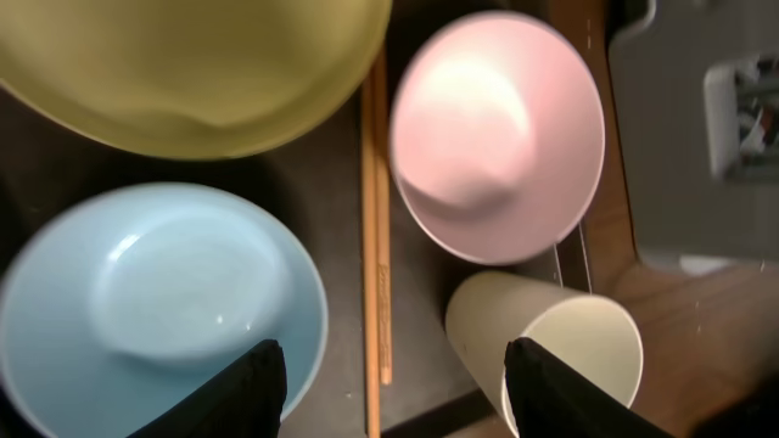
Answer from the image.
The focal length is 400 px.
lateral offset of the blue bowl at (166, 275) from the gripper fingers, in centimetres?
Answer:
11.2 to the left
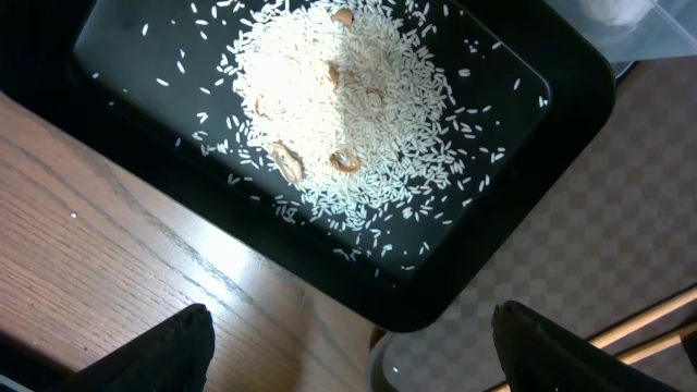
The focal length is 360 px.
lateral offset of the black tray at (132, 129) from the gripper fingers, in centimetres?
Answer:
13.0 to the left
